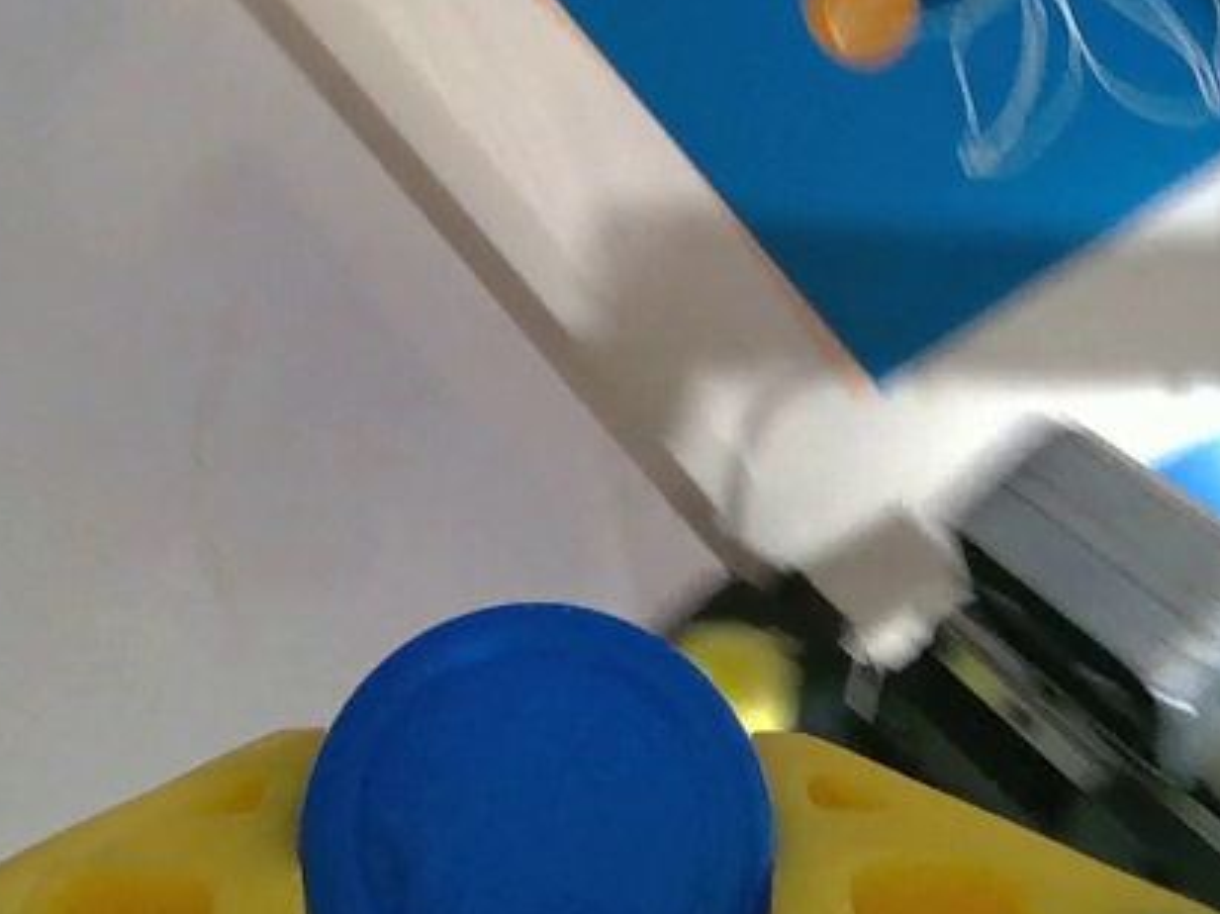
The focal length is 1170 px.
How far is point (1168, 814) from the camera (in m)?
0.193
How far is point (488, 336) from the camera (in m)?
0.693
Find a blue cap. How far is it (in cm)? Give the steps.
Location: (538, 820)
Edges: (301, 845), (773, 845)
Size in pixels = 773 - 301 = 472 px
Real size ≈ 2.9 cm
Distance from the camera = focal length · real size / size in pixels = 1170 · 2.9 / 472 = 7.2 cm
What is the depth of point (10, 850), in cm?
35.1
